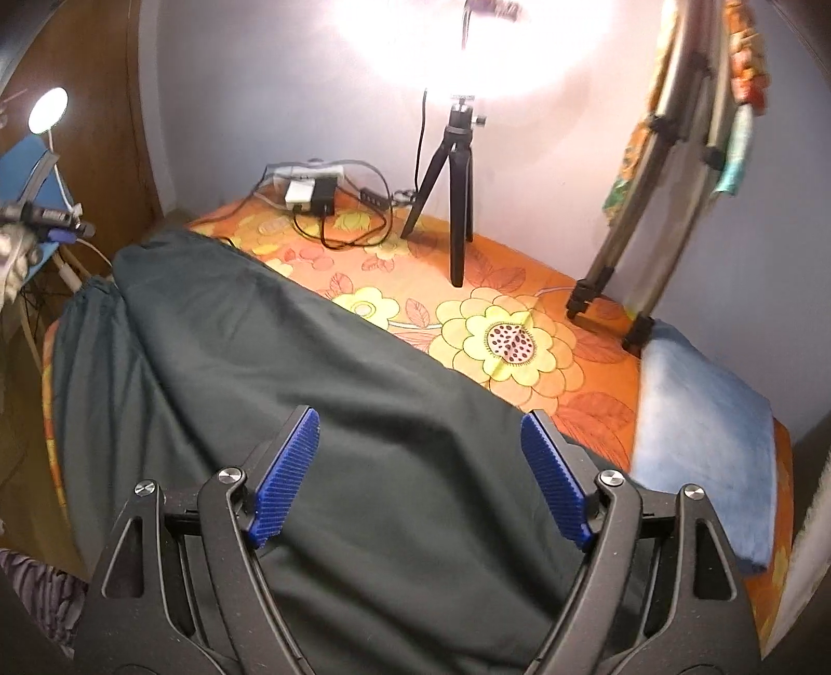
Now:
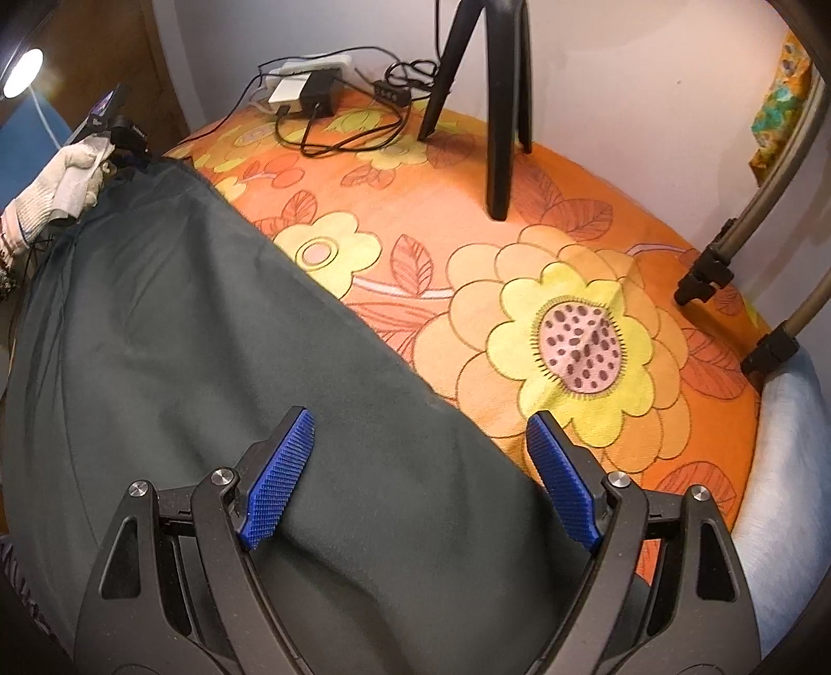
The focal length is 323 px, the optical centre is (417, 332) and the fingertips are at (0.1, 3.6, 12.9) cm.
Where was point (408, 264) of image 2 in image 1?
[415, 313]
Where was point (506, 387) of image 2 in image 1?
[476, 364]
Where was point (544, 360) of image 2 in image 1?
[492, 351]
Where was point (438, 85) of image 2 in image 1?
[417, 204]
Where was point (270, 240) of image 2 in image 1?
[333, 302]
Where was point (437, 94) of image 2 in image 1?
[416, 209]
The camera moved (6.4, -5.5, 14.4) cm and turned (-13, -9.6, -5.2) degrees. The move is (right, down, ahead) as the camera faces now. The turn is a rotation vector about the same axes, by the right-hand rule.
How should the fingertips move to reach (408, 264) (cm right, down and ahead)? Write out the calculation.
Match in image 1: (415, 313)
Lens distortion: small
Without the rotation = (415, 313) rotated by (13, 9.6, 5.2) degrees = (476, 239)
Shift in x = 476 - 408 = 68 px
Pixels from centre = 476 - 417 = 59 px
Depth = (focal length * move right - pixels from centre * move ahead) / shift = (323 * 6.4 - 59 * 14.4) / 68 = (2067.2 - 849.6) / 68 = 1217.6 / 68 = 17.9 cm
Right of the camera = (x - centre x) * depth / focal length = (408 - 417) * 17.9 / 323 = -0.5 cm
Down from the camera = (y - centre y) * depth / focal length = (264 - 332) * 17.9 / 323 = -3.8 cm
Offset = (right, down, depth) - fingertips = (-0.5, -3.8, 17.9) - (0.1, 3.6, 12.9) = (-0.6, -7.4, 5.0) cm
Would the fingertips close on that exact spot? no
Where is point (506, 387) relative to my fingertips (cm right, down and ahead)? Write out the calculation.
Match in image 1: (476, 364)
Lens distortion: small
Without the rotation = (476, 364) rotated by (13, 9.6, 5.2) degrees = (535, 298)
Shift in y = 298 - 387 = -89 px
Pixels from centre = 298 - 332 = -34 px
Depth = (focal length * move down - pixels from centre * move ahead) / shift = (323 * (-5.5) - (-34) * 14.4) / (-89) = (-1776.5 - (-489.6)) / (-89) = -1286.9 / (-89) = 14.5 cm
Right of the camera ≈ 4.1 cm
Down from the camera ≈ 2.6 cm
Offset = (right, down, depth) - fingertips = (4.1, 2.6, 14.5) - (0.1, 3.6, 12.9) = (4.0, -1.0, 1.6) cm
Would the fingertips close on that exact spot? no
